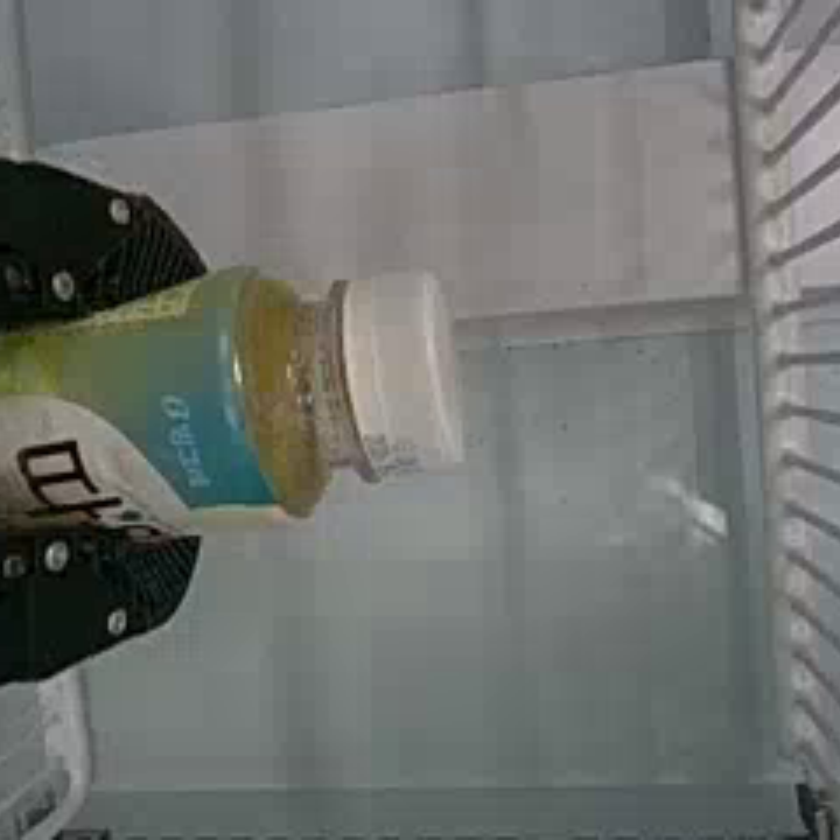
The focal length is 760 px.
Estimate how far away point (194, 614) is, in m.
0.312
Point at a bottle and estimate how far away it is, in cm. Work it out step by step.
Location: (166, 418)
Opposite edges: (120, 306), (152, 538)
Size in pixels = √((152 − 120)² + (538 − 306)²) = 234 px
True size ≈ 4.5 cm
Distance from the camera = focal length × true size / size in pixels = 760 × 4.5 / 234 = 14.6 cm
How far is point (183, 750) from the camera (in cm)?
31.5
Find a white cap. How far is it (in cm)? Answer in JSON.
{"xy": [397, 316], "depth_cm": 14.2}
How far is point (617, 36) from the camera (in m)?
0.287
